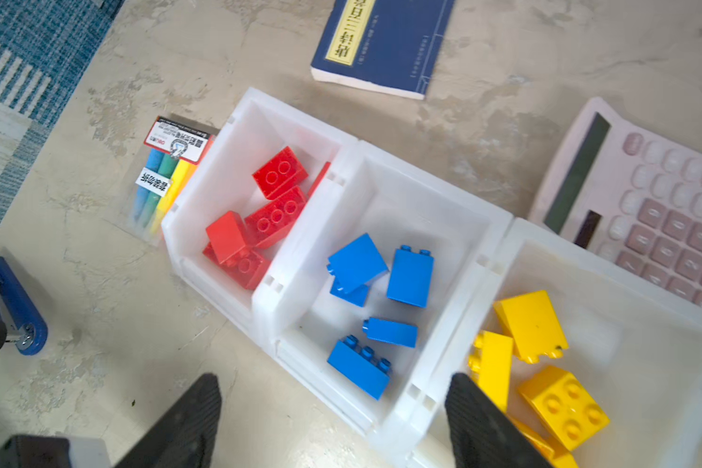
1. Which appears later when sweeping across the photo from right to left, the pink calculator at pixel column 640, row 199 or the red lego at pixel column 283, row 171?
The red lego
2. Reading this photo left to right like a line of text, which comes first, the pink calculator at pixel column 640, row 199 or the red lego at pixel column 283, row 171?
The red lego
3. Suppose the picture were reflected as in a mirror. Where would the yellow lego at pixel column 527, row 316 sit relative to the gripper, right or left?
Left
4. If the photo is trimmed a little at a time from the top, which of the yellow lego at pixel column 527, row 316 or the red lego at pixel column 283, row 171 gets cut off first?
The red lego
